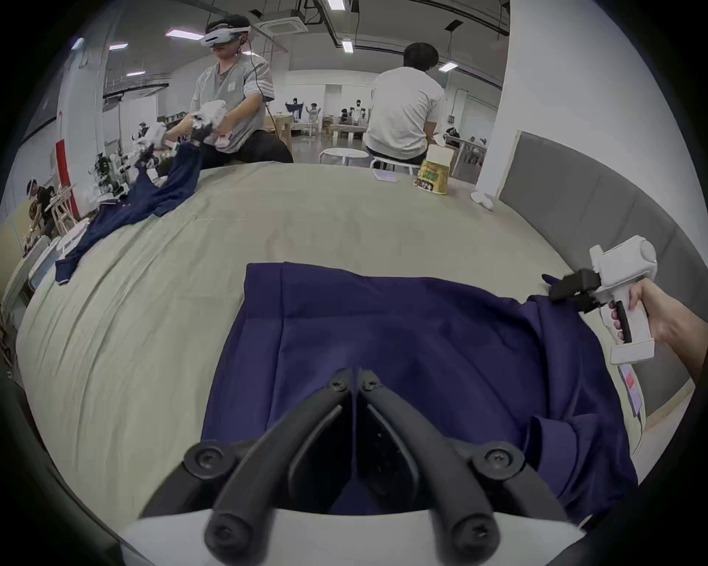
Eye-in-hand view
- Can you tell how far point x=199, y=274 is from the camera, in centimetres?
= 25.4
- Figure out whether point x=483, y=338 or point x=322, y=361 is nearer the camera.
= point x=322, y=361
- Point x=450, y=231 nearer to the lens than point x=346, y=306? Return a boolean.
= False
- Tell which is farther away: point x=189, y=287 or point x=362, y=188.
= point x=362, y=188
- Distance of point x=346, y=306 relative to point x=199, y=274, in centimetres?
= 22.5
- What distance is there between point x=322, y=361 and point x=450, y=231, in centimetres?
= 40.2
